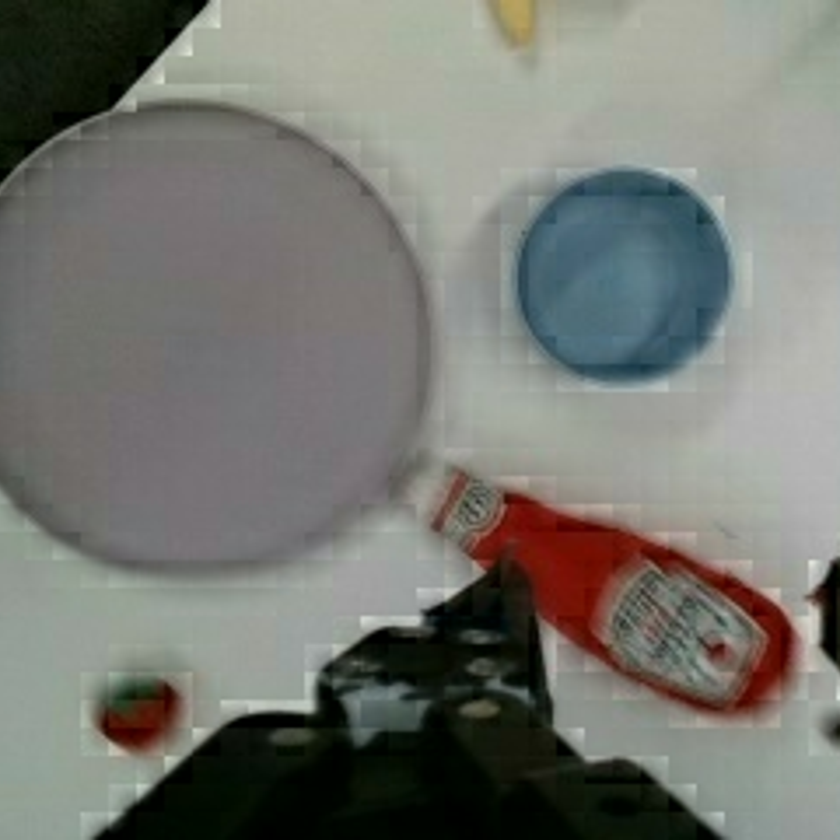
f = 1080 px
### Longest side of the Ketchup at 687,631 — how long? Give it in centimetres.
Approximately 20.8 cm.

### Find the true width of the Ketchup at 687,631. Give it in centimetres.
Approximately 5.9 cm.

